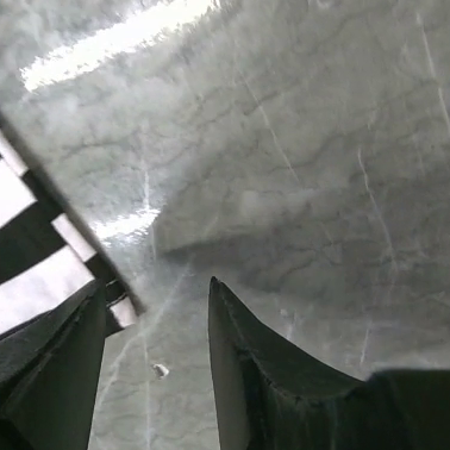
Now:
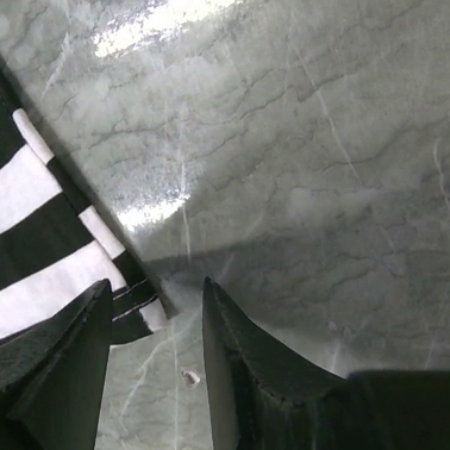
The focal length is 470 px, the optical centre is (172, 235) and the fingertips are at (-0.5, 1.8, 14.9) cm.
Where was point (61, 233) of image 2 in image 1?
[35, 240]
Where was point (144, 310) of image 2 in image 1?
[115, 308]
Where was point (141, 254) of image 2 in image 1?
[110, 256]
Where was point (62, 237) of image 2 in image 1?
[36, 244]
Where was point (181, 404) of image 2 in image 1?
[152, 396]
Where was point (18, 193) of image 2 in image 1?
out of view
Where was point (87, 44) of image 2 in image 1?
[57, 67]
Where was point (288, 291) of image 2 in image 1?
[244, 283]
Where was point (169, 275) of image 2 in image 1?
[137, 274]
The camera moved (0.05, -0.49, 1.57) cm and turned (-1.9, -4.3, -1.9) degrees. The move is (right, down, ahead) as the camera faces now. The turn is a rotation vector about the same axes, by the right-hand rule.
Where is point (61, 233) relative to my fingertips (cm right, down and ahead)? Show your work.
Same point in image 1: (35, 240)
Lens distortion: small, but there's too little parallax to triangulate reliably
Depth by eye: about 16.6 cm
Right of the camera = (x - centre x) * depth / focal length = (61 - 172) * 16.6 / 470 = -3.9 cm
Down from the camera = (y - centre y) * depth / focal length = (233 - 235) * 16.6 / 470 = -0.1 cm
Offset = (right, down, depth) - fingertips = (-3.9, -0.1, 16.6) - (-0.5, 1.8, 14.9) = (-3.4, -1.9, 1.7) cm
Would the fingertips close on that exact spot? no
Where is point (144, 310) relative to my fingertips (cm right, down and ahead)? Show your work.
Same point in image 1: (115, 308)
Lens distortion: small
Without the rotation = (115, 308) rotated by (1.9, 4.3, 1.9) degrees = (149, 290)
Disparity in y = 290 - 310 = -20 px
Pixels from centre = 290 - 235 = 55 px
Depth = (focal length * move down - pixels from centre * move ahead) / disparity = (470 * (-0.49) - 55 * 1.57) / (-20) = (-230.3 - 86.35) / (-20) = -316.65 / (-20) = 15.8 cm
Right of the camera = (x - centre x) * depth / focal length = (144 - 172) * 15.8 / 470 = -0.9 cm
Down from the camera = (y - centre y) * depth / focal length = (310 - 235) * 15.8 / 470 = 2.5 cm
Offset = (right, down, depth) - fingertips = (-0.9, 2.5, 15.8) - (-0.5, 1.8, 14.9) = (-0.4, 0.7, 0.9) cm
Would the fingertips close on that exact spot? maybe
